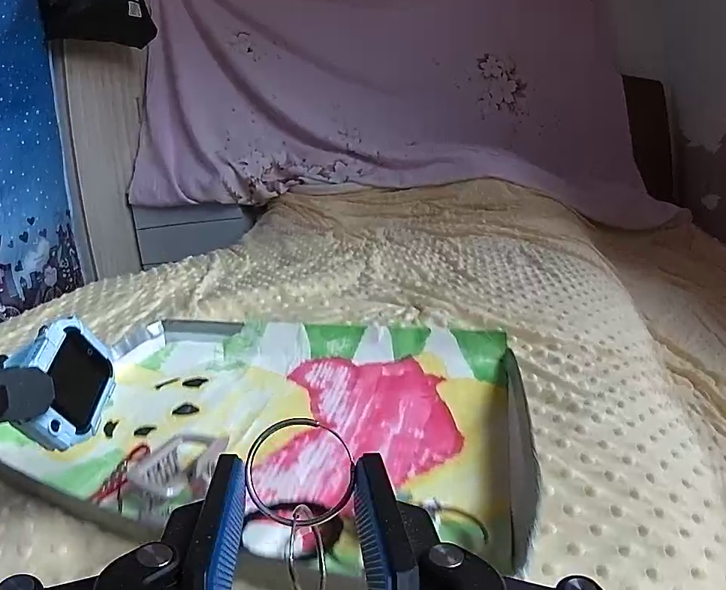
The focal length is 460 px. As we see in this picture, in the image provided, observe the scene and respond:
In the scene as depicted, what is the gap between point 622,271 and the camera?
0.872 metres

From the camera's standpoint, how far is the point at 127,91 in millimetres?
1377

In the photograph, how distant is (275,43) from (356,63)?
12.48 inches

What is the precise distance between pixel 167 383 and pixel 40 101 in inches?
43.68

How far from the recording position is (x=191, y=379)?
1.261ft

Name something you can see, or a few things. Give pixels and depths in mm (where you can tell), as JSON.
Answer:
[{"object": "smaller ring", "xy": [307, 558]}, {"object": "black bag", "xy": [95, 6], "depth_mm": 971}, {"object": "metal ring", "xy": [299, 471]}, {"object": "silver clip", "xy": [170, 464], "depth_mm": 227}]

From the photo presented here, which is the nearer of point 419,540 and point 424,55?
point 419,540

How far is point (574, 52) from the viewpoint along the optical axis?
4.456ft

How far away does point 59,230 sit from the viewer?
1058 mm

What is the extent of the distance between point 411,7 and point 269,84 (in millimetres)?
606

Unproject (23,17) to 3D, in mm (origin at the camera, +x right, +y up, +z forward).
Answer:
(-881, 824, 850)

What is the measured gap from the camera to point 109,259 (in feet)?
4.443

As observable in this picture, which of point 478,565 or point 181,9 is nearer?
point 478,565

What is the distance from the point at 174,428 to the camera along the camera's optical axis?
309mm

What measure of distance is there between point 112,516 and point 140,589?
0.172m

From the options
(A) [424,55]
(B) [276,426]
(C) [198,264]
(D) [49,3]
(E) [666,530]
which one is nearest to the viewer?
(E) [666,530]

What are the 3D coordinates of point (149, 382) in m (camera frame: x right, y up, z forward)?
(-0.191, -0.077, 0.378)

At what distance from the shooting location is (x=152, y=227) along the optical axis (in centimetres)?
143.2
